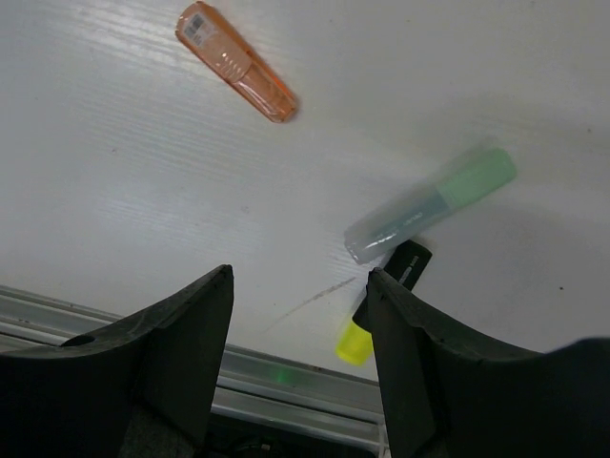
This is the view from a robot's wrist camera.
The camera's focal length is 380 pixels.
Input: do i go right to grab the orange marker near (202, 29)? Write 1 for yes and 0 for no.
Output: 0
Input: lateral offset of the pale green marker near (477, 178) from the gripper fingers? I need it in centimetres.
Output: Maybe 11.0 centimetres right.
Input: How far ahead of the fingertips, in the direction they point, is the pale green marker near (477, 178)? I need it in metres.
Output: Close to 0.094 metres.
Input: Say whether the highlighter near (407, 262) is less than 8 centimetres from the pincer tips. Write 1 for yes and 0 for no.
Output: 0
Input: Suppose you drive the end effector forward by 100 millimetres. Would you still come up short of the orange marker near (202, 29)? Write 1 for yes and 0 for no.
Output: 1
